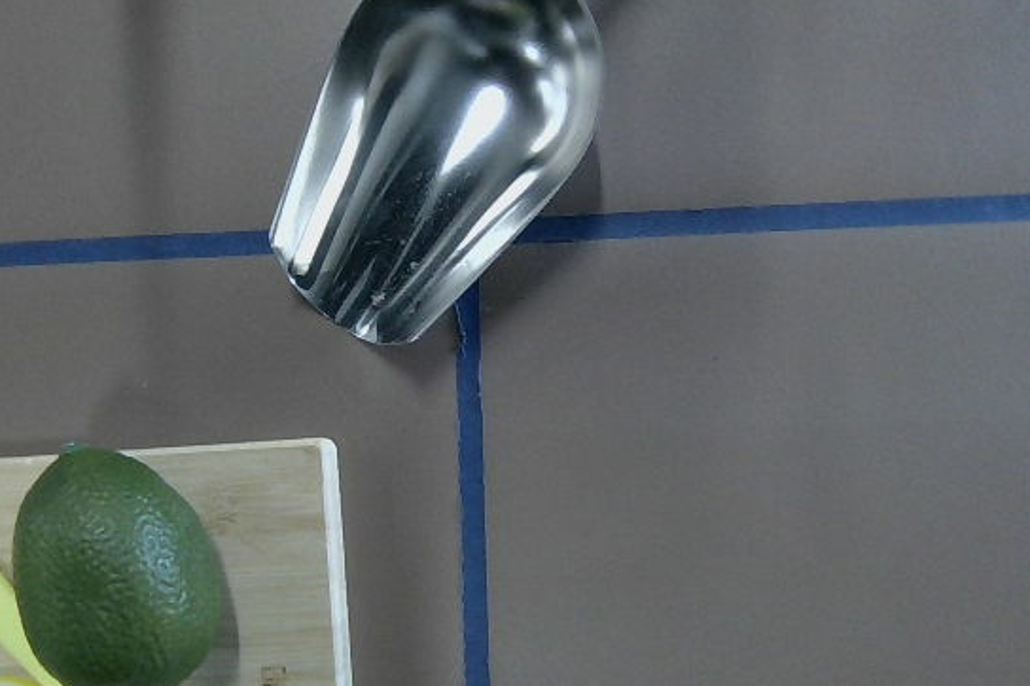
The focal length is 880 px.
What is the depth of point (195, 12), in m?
0.359
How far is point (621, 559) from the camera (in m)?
0.344
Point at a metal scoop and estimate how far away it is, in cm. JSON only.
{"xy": [455, 116], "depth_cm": 32.3}
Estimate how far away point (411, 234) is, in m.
0.331
